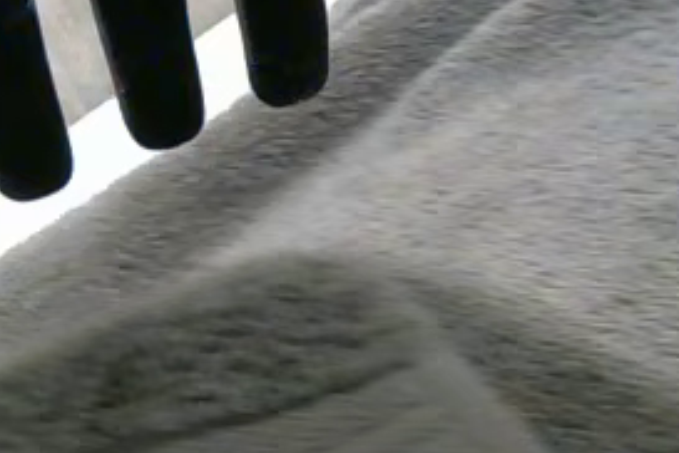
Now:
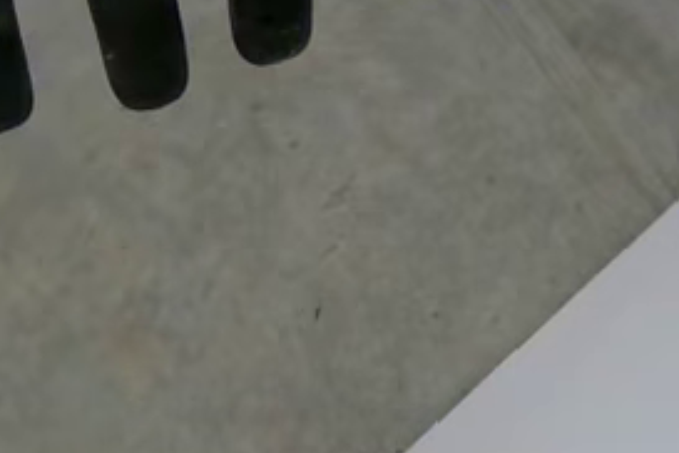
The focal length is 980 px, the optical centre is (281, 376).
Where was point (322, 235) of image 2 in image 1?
out of view
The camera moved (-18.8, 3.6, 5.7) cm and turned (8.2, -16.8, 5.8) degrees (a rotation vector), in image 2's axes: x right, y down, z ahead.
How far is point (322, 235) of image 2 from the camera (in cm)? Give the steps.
Match in image 1: out of view, so can't triangulate
Depth by eye ≈ 56.9 cm
